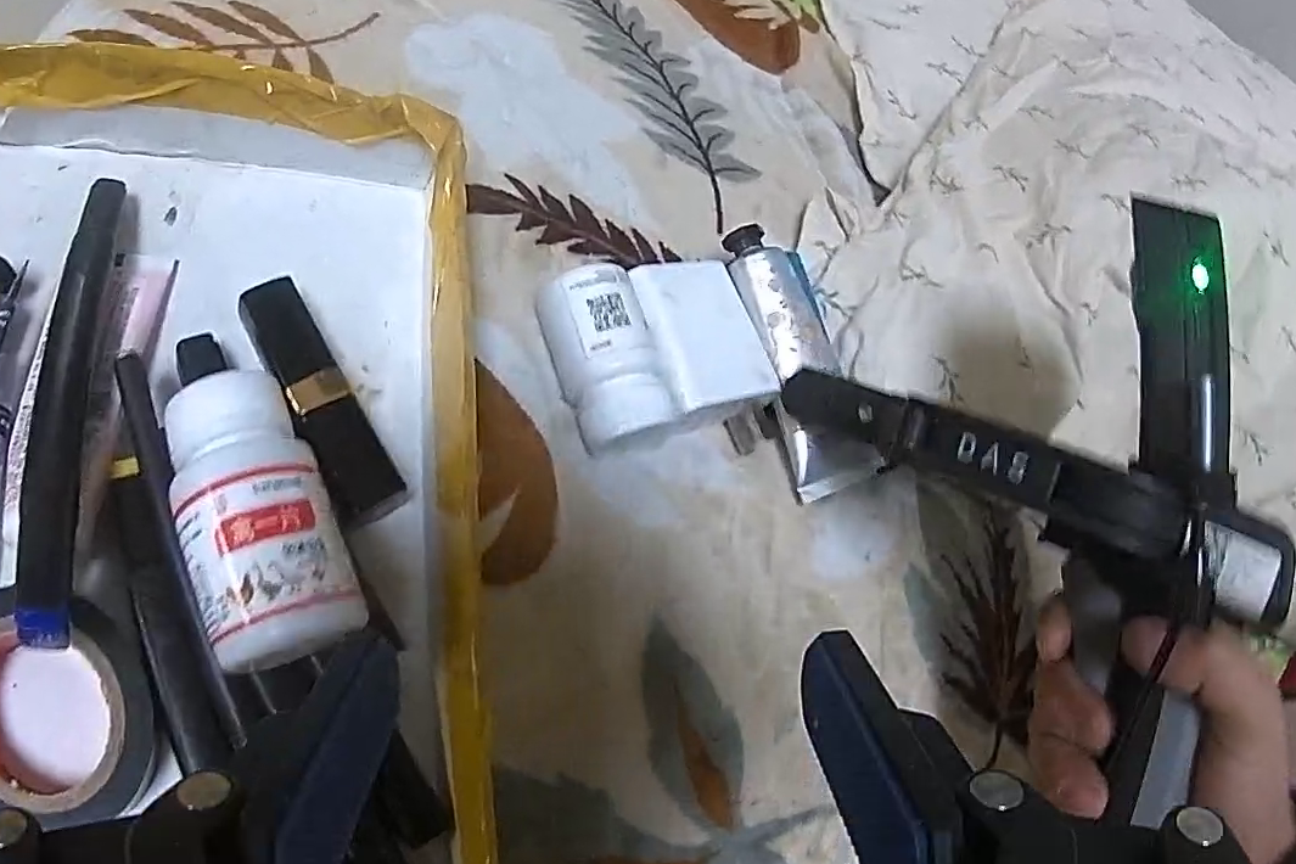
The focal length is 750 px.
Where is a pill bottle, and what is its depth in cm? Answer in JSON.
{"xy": [604, 352], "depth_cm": 22.8}
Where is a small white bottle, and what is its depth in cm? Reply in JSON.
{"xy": [265, 555], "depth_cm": 13.5}
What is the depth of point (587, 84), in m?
0.32
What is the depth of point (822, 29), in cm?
41.4
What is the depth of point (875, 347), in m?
0.29
